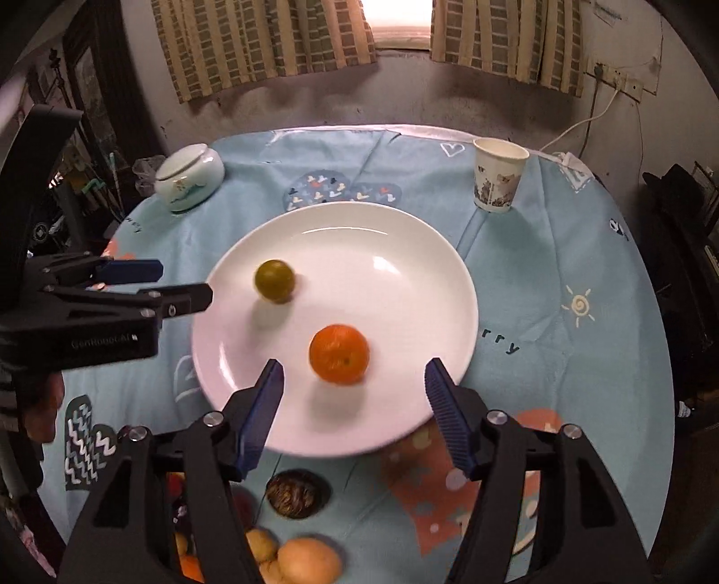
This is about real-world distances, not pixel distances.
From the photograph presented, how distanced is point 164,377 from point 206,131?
1.309 m

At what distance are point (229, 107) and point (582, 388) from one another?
1393 millimetres

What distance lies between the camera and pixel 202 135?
105.1cm

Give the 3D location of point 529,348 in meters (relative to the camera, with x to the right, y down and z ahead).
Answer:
(0.149, 0.049, 0.205)

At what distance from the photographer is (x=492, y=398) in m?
0.189

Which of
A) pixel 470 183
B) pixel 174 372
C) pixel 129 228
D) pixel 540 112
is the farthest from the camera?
pixel 540 112

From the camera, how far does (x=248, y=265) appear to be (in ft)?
0.921

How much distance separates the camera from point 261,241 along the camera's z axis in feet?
0.946

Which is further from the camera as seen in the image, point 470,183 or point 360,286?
point 470,183

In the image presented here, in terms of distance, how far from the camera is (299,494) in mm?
149

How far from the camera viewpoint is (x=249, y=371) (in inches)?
8.71

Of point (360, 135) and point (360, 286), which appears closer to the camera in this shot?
point (360, 286)

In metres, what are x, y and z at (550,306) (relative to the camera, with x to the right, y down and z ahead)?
(0.186, 0.014, 0.223)

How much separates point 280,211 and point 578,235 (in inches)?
15.67

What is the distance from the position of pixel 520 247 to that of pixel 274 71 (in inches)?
36.46

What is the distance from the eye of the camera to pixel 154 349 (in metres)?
0.092

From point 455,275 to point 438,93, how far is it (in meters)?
0.833

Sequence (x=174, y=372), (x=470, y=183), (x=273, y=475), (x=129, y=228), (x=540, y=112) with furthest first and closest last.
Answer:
1. (x=540, y=112)
2. (x=129, y=228)
3. (x=470, y=183)
4. (x=174, y=372)
5. (x=273, y=475)

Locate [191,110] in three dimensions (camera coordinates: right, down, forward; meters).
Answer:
(-0.814, -0.885, 0.943)

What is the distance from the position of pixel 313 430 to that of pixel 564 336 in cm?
23.3

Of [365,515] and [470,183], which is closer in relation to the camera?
[365,515]

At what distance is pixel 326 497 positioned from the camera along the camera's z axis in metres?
0.159

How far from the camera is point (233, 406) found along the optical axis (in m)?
0.080
